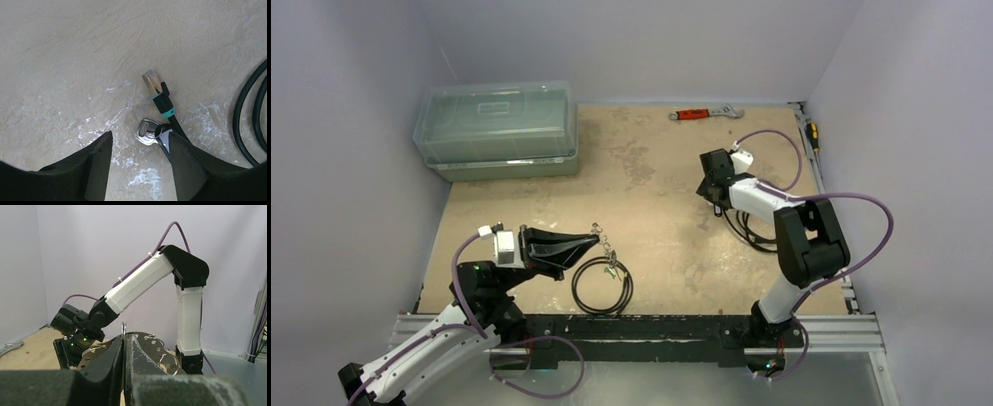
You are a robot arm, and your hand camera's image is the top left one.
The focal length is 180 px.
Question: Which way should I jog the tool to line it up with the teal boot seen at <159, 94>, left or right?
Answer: Right, I think.

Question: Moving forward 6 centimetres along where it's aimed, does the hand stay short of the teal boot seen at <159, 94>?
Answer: no

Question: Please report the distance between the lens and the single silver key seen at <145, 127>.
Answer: Approximately 17 centimetres.

